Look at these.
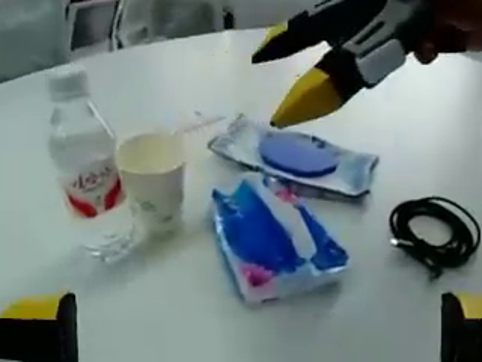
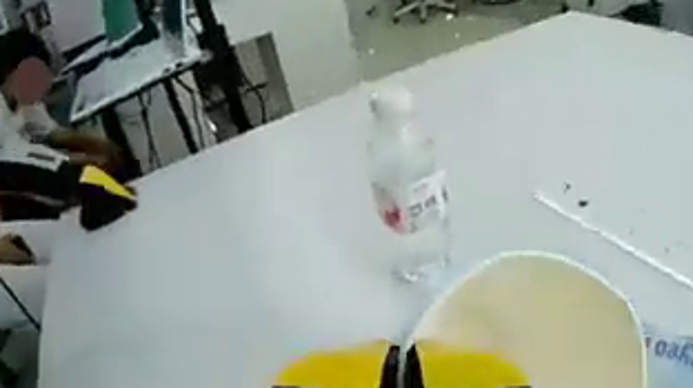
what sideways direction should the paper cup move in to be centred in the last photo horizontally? left
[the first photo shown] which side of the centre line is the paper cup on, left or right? left
